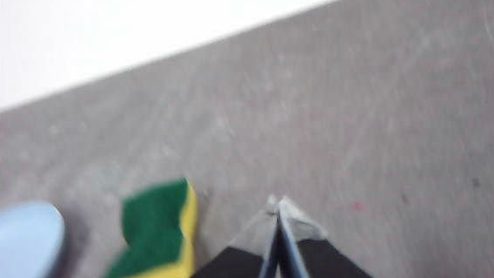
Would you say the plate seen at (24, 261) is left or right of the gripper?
With respect to the fingers, the plate seen at (24, 261) is located on the left.

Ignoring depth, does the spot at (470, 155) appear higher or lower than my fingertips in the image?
In the image, the spot at (470, 155) appears higher than the fingertips.

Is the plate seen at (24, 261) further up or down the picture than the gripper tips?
The plate seen at (24, 261) is further down in the picture.

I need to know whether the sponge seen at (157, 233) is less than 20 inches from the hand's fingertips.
yes

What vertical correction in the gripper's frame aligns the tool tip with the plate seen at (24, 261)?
The up/down move of the end effector in its own frame that lines it up with the plate seen at (24, 261) is 7.7 inches down.

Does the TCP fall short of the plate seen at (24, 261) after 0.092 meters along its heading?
yes

